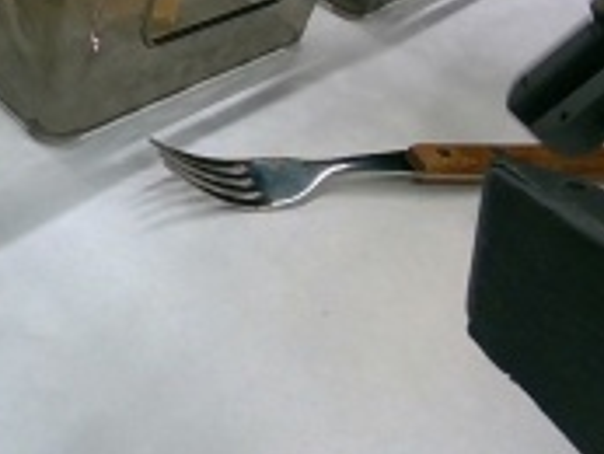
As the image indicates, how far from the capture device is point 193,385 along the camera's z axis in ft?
0.664

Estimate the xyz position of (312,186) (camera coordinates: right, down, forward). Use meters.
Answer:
(0.003, -0.015, 0.275)

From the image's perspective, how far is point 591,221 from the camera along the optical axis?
9.0cm

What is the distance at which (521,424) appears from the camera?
9.19 inches

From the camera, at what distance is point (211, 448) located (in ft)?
0.629

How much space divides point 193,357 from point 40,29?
10.9cm

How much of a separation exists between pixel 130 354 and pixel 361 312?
0.075 metres

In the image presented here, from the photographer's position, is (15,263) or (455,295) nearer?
(15,263)

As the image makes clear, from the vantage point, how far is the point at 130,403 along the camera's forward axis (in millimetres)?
192

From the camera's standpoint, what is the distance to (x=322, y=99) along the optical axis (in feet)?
1.053

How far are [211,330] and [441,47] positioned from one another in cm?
22.9

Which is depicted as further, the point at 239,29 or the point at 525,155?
the point at 525,155

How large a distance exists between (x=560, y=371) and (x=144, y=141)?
19.5 centimetres

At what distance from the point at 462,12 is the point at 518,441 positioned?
0.869 feet

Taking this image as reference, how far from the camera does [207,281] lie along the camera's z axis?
0.753 feet

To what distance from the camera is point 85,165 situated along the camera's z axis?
24.5cm

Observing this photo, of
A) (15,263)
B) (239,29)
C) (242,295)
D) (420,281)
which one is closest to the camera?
(15,263)

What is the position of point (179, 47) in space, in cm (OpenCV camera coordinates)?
(-4.4, -6.4, 26.4)

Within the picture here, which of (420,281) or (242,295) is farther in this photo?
(420,281)

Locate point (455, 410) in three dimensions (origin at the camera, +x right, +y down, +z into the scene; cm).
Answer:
(4.0, 5.0, 22.8)

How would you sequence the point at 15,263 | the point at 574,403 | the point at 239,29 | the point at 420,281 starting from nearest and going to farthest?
the point at 574,403 < the point at 15,263 < the point at 420,281 < the point at 239,29

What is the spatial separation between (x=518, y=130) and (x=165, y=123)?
0.530 ft

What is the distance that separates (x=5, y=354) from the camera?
0.615 ft
